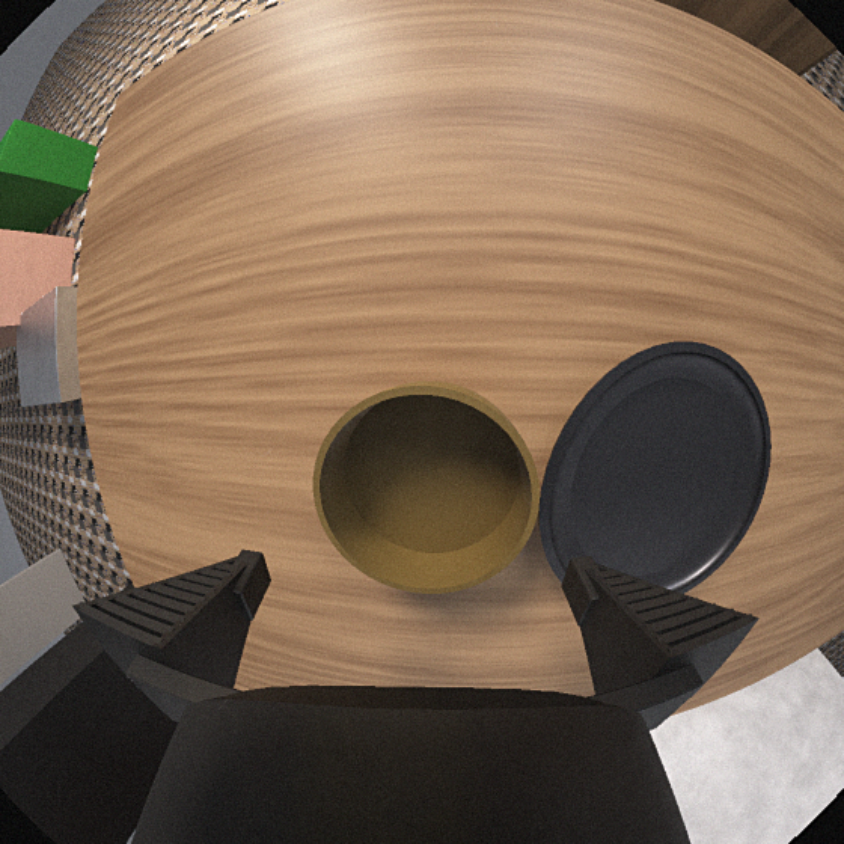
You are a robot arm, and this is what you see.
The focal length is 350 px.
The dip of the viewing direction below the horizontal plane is 76°.
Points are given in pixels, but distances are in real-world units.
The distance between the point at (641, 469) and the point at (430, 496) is 93 millimeters.
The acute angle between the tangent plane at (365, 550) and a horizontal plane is 89°.
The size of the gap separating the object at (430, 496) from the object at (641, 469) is 6 millimeters.
